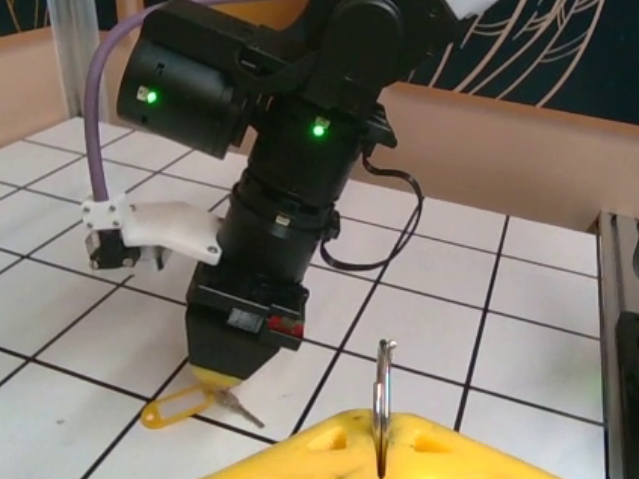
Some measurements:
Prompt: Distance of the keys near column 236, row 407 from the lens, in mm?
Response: 413 millimetres

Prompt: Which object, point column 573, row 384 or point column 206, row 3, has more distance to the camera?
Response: point column 573, row 384

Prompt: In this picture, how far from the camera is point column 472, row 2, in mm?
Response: 260 millimetres

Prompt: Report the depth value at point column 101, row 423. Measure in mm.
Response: 396 millimetres

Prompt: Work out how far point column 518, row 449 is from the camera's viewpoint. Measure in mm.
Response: 389 millimetres

